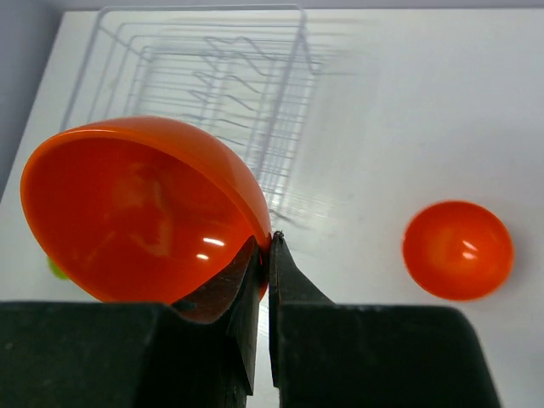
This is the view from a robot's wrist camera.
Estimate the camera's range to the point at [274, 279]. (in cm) That's 9.5 cm.
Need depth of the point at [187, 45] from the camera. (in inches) 25.6 in, roughly.
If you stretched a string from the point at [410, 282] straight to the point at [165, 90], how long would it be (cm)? Estimated: 55.5 cm.
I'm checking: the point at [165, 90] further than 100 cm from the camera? no
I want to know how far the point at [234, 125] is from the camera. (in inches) Roughly 22.7 in.
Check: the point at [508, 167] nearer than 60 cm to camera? yes
